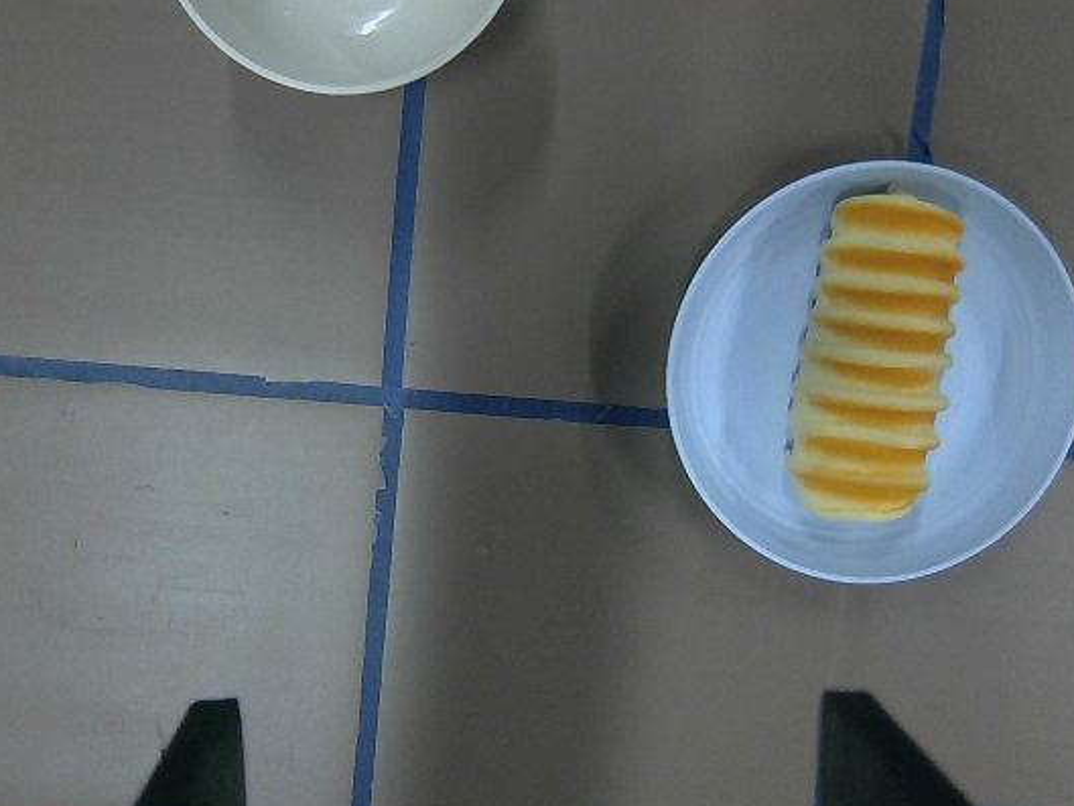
Tell me how long the bread is, end to end. Give it in millimetres.
Answer: 150
Along the viewing direction, how far away is the bread? Give it in millimetres.
Answer: 425
What's the depth to the plate? Give it in millimetres.
Answer: 468
